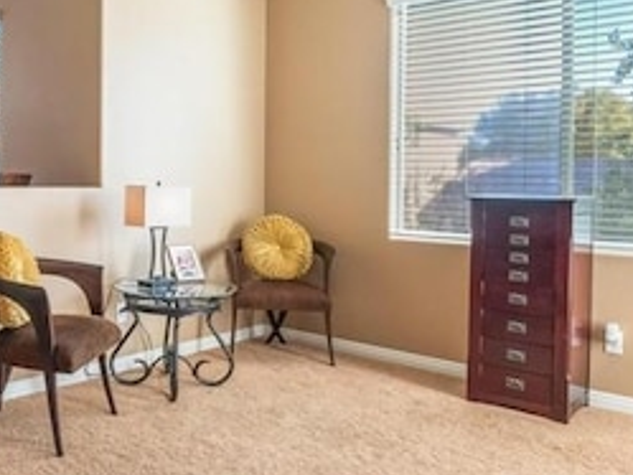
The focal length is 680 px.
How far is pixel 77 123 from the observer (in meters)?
4.02

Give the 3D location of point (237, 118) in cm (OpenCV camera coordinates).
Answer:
(-61, -88, 496)

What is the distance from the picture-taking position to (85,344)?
3.01 metres

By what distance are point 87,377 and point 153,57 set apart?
2.06 m

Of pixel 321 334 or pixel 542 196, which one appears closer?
pixel 542 196

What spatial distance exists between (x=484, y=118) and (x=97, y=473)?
3105 millimetres

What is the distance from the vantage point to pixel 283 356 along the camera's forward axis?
470cm

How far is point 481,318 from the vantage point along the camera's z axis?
160 inches

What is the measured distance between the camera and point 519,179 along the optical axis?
14.5ft

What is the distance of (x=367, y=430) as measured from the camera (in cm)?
350

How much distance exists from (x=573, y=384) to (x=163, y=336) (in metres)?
2.32

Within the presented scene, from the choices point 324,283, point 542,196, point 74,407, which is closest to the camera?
point 74,407

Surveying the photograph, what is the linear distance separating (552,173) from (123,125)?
2.49 metres

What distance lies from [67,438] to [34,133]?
2211 millimetres

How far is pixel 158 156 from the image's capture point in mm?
4348

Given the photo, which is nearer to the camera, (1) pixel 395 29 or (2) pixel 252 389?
(2) pixel 252 389

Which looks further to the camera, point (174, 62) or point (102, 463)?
point (174, 62)

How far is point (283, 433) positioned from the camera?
336cm

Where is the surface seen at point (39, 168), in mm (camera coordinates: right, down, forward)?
(-1876, -462, 4288)

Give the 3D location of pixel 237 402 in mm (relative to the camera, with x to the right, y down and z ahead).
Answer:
(-456, 885, 3722)

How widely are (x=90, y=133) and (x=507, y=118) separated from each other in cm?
249

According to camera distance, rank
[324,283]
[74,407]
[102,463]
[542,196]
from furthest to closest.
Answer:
[324,283] > [542,196] > [74,407] > [102,463]

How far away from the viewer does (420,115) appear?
4689 millimetres
